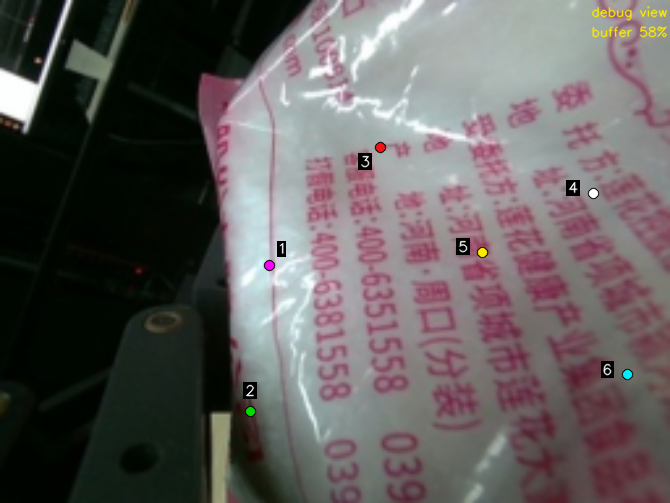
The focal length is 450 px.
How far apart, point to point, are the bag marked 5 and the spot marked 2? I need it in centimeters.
4.5
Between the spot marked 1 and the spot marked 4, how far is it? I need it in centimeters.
5.5
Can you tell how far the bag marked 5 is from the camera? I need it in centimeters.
7.5
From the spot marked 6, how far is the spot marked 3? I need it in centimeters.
5.3
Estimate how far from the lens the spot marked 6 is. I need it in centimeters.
6.3
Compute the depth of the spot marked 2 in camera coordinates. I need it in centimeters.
7.1
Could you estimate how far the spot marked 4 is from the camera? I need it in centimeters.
7.8
